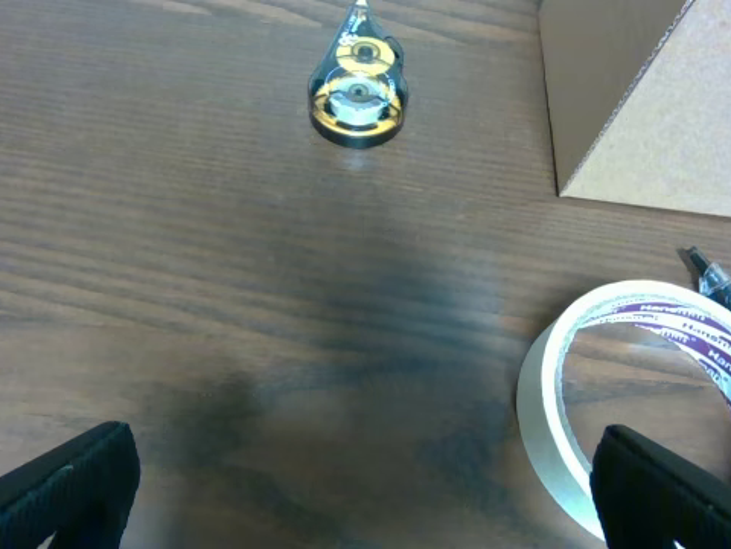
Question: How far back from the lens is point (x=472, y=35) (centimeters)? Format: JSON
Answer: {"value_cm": 27.3}

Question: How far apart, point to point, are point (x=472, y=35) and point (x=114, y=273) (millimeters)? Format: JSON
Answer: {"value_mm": 221}

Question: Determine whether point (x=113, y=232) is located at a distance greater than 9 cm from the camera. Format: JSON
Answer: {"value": true}

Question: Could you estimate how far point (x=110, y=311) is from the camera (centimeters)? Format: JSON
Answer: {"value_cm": 18.5}

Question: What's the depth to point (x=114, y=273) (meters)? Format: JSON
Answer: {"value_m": 0.192}

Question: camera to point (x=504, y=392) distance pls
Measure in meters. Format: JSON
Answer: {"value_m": 0.182}

